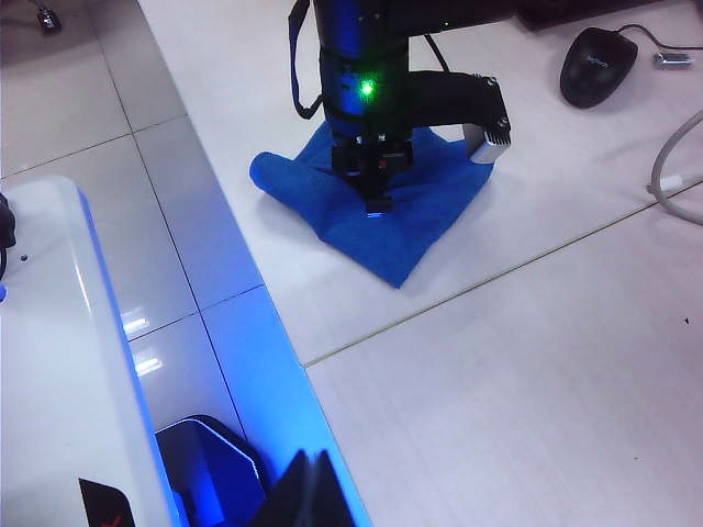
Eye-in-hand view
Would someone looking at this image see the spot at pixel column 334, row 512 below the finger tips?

Yes.

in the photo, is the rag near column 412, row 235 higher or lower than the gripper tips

In the photo, the rag near column 412, row 235 appears higher than the gripper tips.

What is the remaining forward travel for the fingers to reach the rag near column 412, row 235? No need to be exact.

0.31m along the approach axis.

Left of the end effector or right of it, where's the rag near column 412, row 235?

For the rag near column 412, row 235, it's right.

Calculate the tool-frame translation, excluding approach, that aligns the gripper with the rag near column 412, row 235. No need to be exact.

You'd move 0.05m right and 0.12m down.

